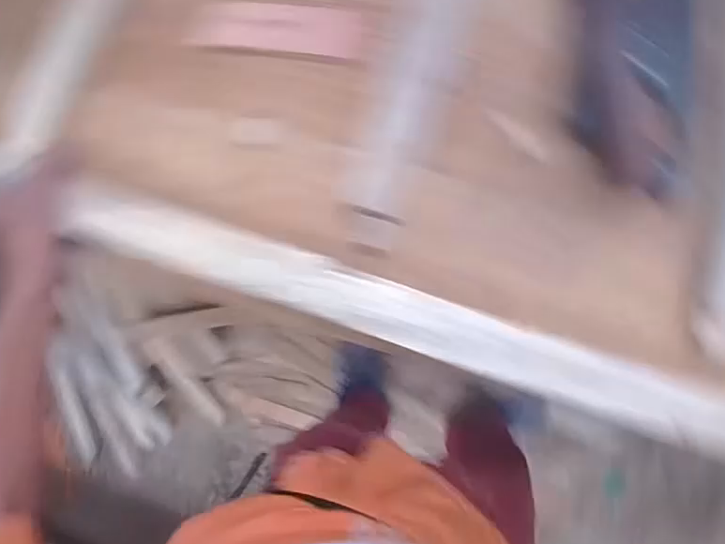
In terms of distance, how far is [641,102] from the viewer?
41.8 cm

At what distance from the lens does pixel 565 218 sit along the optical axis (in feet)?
1.37

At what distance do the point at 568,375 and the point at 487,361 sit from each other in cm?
5.9

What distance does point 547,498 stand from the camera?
4.694ft

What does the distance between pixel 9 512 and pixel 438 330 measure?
33.2 cm

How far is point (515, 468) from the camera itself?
0.92 metres

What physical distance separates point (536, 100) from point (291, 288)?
235 mm

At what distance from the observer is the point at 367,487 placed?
1.613 ft

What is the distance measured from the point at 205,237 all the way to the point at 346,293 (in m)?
0.11

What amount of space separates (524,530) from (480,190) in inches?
20.33

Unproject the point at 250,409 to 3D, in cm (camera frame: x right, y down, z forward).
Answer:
(-29.8, 37.4, 151.4)

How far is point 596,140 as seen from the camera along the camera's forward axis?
1.370ft

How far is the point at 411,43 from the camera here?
0.42m

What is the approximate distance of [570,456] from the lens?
1.39 meters

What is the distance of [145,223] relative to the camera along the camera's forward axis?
0.42 m

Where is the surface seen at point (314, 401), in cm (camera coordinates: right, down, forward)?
(-12.2, 34.0, 148.8)

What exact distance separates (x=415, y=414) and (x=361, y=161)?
1.22 metres

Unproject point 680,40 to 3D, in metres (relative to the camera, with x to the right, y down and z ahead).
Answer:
(0.282, -0.195, 0.419)
